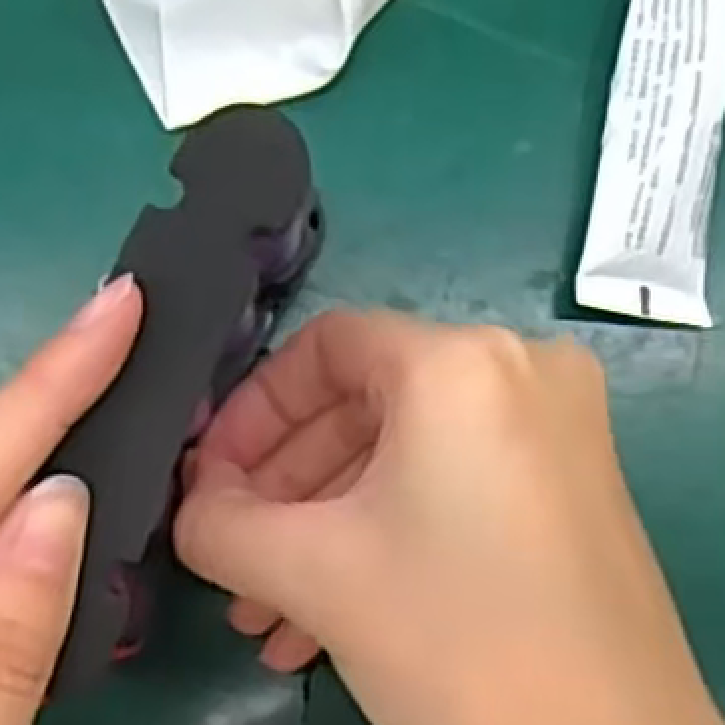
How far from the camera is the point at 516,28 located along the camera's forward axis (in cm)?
34.5

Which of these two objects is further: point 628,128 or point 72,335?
point 628,128

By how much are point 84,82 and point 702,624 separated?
0.683 ft

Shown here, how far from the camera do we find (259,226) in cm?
24.0

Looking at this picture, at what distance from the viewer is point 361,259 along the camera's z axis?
34.3 centimetres

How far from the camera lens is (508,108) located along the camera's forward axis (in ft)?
1.133

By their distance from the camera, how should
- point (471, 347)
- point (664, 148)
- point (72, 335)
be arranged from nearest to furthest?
point (72, 335) → point (471, 347) → point (664, 148)

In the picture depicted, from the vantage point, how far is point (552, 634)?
0.241 meters

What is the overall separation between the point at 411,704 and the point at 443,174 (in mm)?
151

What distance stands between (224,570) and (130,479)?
44 mm

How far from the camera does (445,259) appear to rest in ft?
1.130

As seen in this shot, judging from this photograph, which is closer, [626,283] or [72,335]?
[72,335]

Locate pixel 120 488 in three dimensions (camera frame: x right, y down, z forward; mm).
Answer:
(-42, 22, 233)

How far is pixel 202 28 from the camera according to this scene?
1.104 feet

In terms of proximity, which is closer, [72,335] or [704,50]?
[72,335]

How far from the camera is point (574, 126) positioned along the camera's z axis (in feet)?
1.130

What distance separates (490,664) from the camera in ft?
0.786

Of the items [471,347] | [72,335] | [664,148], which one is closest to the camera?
[72,335]

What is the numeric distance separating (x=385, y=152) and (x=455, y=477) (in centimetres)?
12.7

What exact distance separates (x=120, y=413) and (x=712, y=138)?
17.4 cm

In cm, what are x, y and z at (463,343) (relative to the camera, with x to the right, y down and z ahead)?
(1.9, -0.4, 25.3)

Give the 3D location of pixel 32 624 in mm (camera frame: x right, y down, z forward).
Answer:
(-54, 43, 222)

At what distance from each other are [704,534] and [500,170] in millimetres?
105
